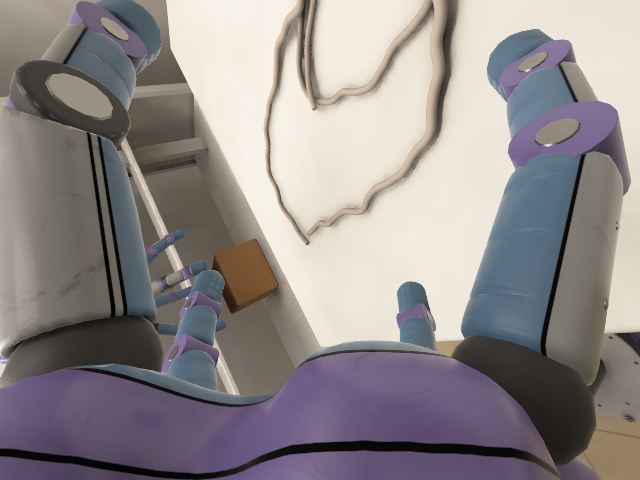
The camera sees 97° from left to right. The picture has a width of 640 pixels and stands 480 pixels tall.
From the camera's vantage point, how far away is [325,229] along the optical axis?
2.055ft

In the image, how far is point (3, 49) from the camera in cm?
167.5

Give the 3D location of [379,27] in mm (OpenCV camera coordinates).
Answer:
(74, -264, 351)

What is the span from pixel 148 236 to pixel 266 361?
150.5 centimetres

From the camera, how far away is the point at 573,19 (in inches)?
8.58

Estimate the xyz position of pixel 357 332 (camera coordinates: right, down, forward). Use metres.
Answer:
(0.089, 0.220, 0.673)

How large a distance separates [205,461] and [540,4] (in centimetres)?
35.1

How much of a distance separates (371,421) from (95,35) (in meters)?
0.119

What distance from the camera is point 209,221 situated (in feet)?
8.941

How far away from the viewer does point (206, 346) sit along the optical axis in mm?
163

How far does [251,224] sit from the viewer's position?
184.3cm

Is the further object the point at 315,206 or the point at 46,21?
the point at 46,21

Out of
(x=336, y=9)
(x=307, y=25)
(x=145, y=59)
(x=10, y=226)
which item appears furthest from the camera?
(x=307, y=25)

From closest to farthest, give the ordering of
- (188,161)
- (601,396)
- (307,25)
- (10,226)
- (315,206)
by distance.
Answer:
(10,226) < (307,25) < (315,206) < (601,396) < (188,161)

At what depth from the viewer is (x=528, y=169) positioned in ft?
0.227

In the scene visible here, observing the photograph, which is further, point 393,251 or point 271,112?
point 271,112

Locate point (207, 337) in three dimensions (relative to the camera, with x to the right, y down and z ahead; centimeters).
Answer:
(-6.7, 5.8, 16.8)

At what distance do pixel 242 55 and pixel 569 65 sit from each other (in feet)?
2.389

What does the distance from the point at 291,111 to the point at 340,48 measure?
183 mm

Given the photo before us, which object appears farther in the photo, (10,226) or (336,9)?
(336,9)

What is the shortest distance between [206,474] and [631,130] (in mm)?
326

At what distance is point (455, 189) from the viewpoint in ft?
1.132

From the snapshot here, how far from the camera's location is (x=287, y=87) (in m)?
0.554
